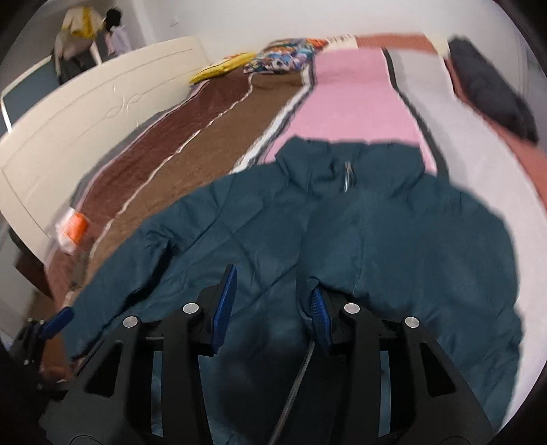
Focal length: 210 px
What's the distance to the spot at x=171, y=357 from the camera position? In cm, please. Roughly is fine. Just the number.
5

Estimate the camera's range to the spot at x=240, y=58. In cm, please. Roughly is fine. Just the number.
101

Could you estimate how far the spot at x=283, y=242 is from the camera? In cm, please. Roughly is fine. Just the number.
25

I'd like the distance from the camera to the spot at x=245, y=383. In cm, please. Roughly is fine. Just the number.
14

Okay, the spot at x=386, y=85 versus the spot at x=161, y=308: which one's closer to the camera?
spot at x=161, y=308

